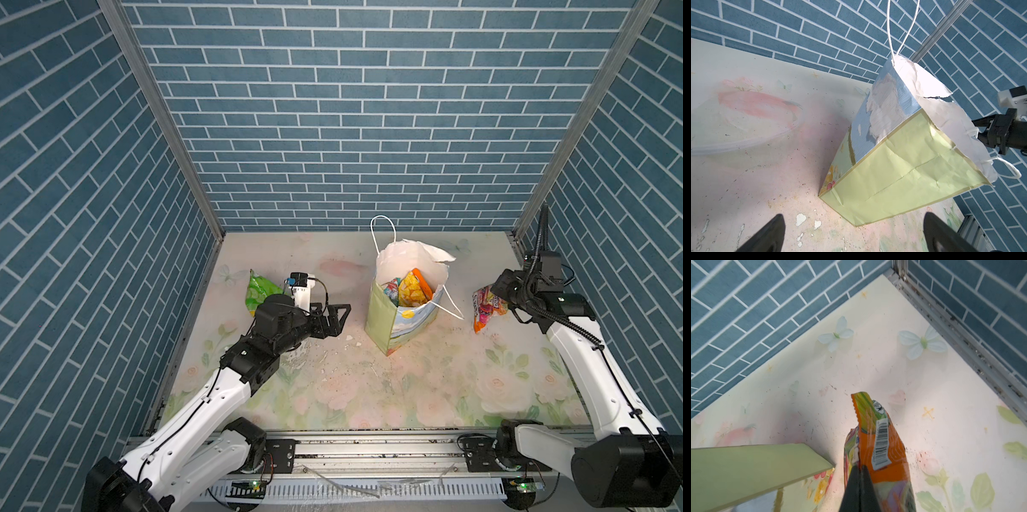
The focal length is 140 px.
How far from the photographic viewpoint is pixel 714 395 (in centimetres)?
53.0

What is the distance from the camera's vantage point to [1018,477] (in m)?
0.228

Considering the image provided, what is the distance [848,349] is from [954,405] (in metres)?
0.285

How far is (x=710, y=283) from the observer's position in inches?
12.12

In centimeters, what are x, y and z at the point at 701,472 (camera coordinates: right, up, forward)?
(-17.6, -9.0, 15.1)

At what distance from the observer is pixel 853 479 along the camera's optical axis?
0.239ft

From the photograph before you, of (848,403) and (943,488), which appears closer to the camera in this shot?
(943,488)

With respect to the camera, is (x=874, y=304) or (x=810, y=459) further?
(x=874, y=304)

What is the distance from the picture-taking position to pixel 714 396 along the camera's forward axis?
0.534 m

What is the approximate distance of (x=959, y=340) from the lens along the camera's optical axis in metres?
0.339

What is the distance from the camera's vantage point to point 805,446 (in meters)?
0.328

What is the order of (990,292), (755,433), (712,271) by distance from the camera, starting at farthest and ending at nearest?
(755,433), (712,271), (990,292)

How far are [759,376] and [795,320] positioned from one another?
21.6cm

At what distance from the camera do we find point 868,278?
0.467 meters

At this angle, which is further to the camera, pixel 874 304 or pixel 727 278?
pixel 874 304

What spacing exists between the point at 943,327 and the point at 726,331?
57.4cm

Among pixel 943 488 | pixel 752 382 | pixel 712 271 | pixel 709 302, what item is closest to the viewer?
pixel 943 488

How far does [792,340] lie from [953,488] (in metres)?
0.579

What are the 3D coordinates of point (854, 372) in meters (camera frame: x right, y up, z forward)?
(-0.010, 0.032, 0.377)

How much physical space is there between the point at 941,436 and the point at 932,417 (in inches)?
1.43

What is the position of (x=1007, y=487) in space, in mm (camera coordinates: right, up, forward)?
(240, -153, 228)

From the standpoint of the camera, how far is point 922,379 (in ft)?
1.054

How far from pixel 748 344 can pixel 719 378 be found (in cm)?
17.6
